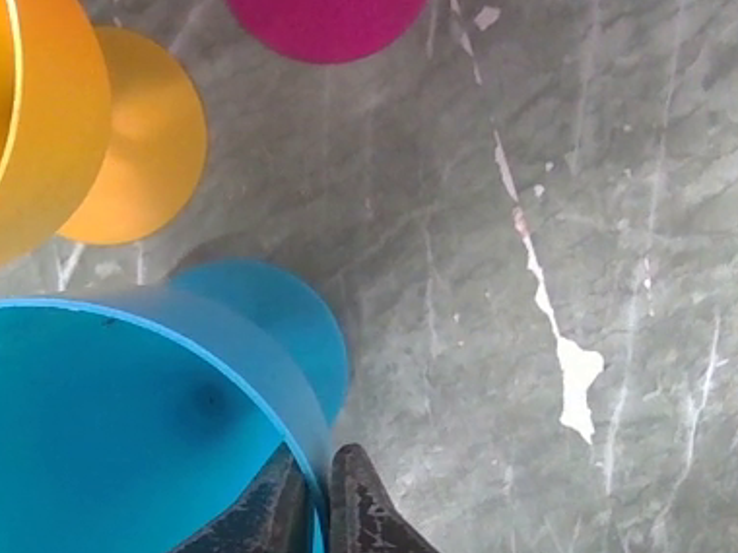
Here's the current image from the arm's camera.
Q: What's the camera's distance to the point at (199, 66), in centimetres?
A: 29.5 centimetres
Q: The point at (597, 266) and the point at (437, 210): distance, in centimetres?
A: 5.9 centimetres
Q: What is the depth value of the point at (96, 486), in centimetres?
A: 18.6 centimetres
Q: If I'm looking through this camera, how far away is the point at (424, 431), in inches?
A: 11.9 inches
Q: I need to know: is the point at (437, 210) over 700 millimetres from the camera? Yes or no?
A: no
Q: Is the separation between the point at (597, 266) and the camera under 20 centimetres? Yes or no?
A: no
